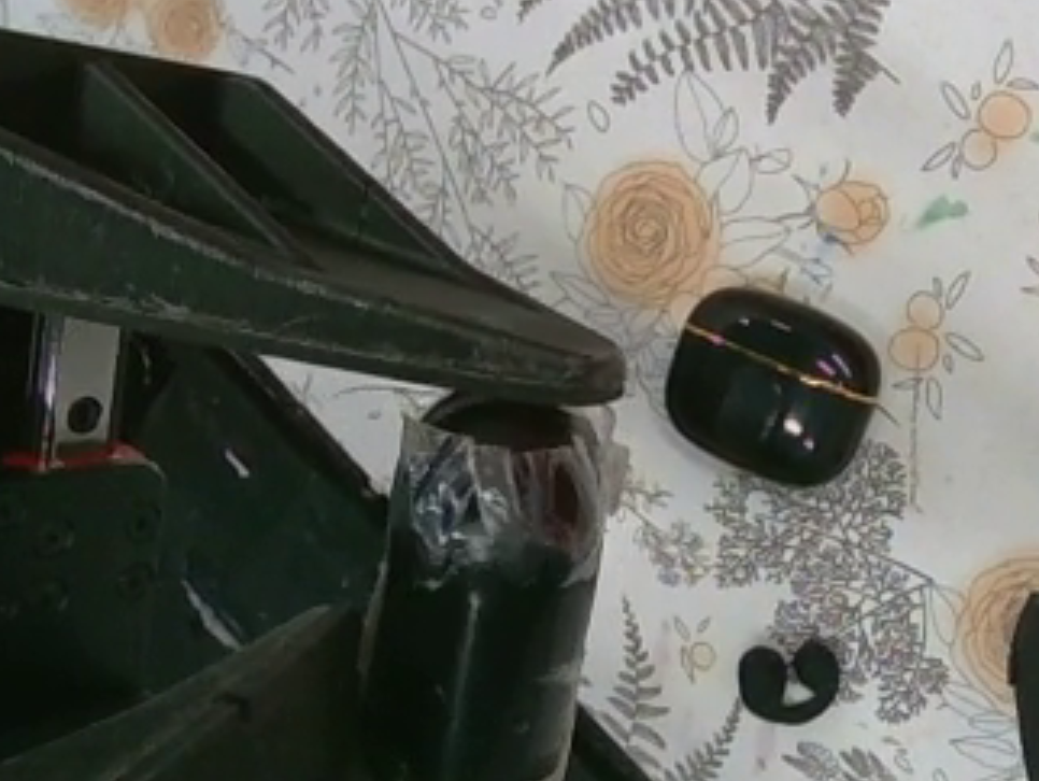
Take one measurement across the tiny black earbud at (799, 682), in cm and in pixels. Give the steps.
True size ≈ 2.6 cm
Endpoints: (740, 682), (840, 682)
Size in pixels = 840 - 740 = 100 px
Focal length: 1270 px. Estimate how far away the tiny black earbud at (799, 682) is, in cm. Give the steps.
Distance from the camera = focal length × true size / size in pixels = 1270 × 2.6 / 100 = 33.0 cm
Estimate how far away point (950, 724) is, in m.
0.329
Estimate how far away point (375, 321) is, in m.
0.136
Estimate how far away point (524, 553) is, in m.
0.143
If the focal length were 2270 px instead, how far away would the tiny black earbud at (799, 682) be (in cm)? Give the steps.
Distance from the camera = focal length × true size / size in pixels = 2270 × 2.6 / 100 = 59.0 cm
